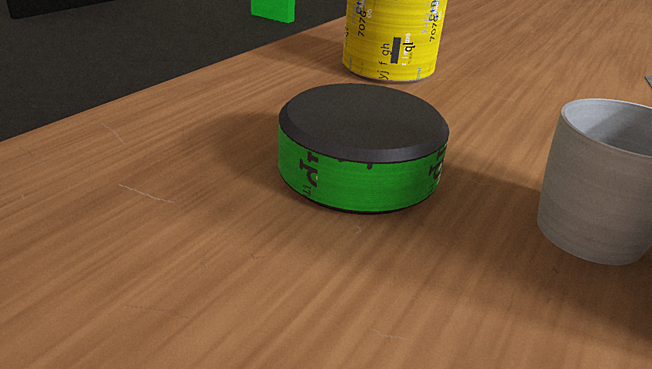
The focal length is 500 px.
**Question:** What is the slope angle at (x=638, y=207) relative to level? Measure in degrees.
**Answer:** 86

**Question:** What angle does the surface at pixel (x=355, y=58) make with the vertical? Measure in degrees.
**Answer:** 0

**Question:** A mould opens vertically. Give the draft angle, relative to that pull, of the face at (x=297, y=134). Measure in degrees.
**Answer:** 45

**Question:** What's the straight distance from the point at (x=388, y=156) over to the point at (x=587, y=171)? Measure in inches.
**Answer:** 3

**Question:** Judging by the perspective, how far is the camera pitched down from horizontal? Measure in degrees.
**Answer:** 33

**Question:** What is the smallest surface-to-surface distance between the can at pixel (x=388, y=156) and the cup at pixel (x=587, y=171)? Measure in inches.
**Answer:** 2

